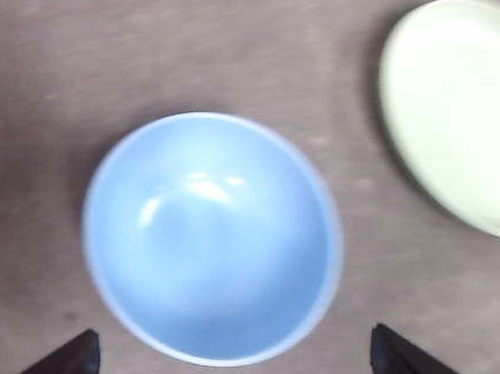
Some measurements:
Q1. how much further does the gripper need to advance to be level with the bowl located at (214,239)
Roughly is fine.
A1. 19 cm

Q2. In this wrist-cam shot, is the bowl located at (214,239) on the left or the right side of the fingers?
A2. Left

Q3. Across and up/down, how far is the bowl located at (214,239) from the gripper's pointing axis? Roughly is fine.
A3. 2 cm left, 5 cm down

